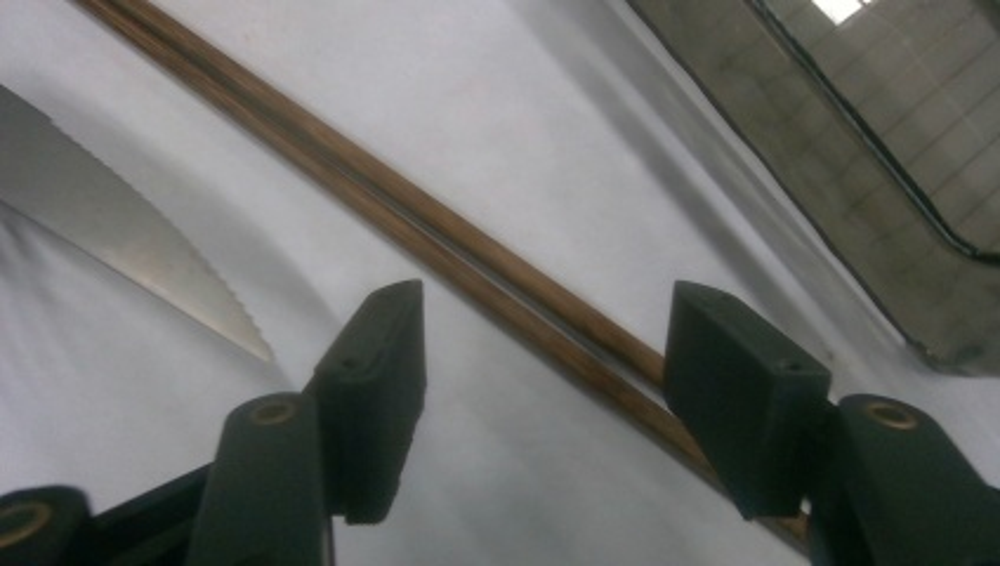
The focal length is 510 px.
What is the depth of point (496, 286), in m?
0.127
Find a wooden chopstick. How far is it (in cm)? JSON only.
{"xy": [258, 107], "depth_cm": 12.9}
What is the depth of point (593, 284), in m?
0.130
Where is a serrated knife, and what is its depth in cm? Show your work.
Location: (60, 187)
Endpoints: (102, 262), (150, 204)
Apparent size = √((150 - 102)² + (262 - 204)²) = 75 px
Actual size ≈ 1.5 cm
Depth = focal length × actual size / apparent size = 510 × 1.5 / 75 = 10.2 cm
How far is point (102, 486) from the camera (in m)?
0.114
